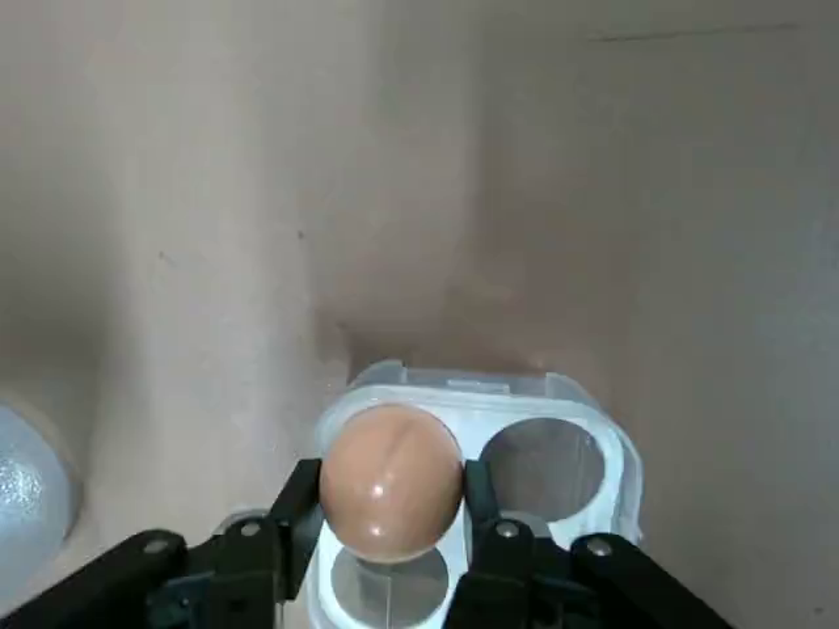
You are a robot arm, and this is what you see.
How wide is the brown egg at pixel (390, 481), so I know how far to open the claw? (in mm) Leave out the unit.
38

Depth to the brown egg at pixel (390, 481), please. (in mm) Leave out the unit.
129

